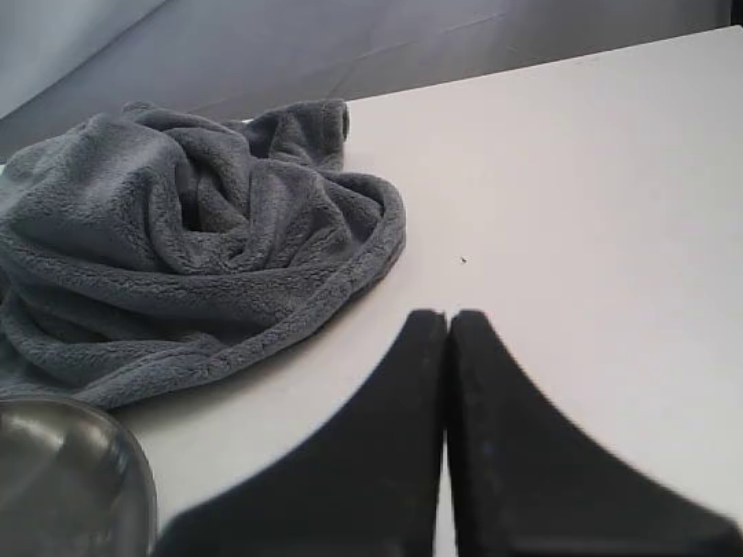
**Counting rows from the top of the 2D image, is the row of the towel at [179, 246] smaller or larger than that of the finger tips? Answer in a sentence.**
The row number is smaller for the towel at [179, 246].

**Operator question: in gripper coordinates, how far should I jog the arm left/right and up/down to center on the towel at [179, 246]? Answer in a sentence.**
Move the gripper 5.4 inches to the left and 2.9 inches down.

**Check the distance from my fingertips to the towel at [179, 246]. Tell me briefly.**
11.1 inches.

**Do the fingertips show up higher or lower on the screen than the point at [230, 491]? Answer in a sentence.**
In the image, the fingertips appear higher than the point at [230, 491].

